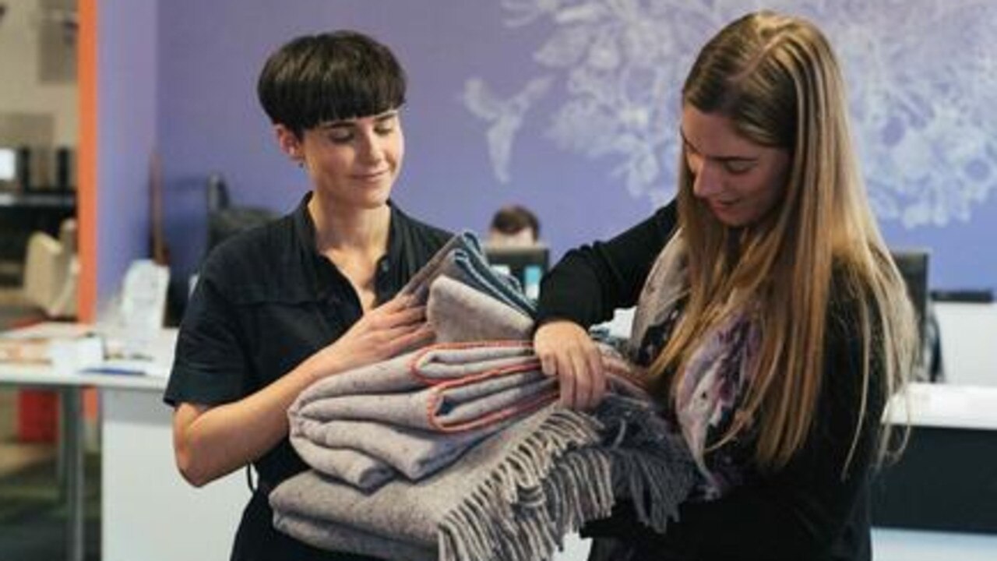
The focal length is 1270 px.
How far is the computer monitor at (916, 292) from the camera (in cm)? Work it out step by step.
Opposite edges: (892, 250), (922, 338)
Physical span ≈ 26.2 cm
Span in the image = sqrt((922 - 892)^2 + (338 - 250)^2) = 93 px
Depth = focal length * physical span / span in the image = 1270 * 26.2 / 93 = 357.8 cm
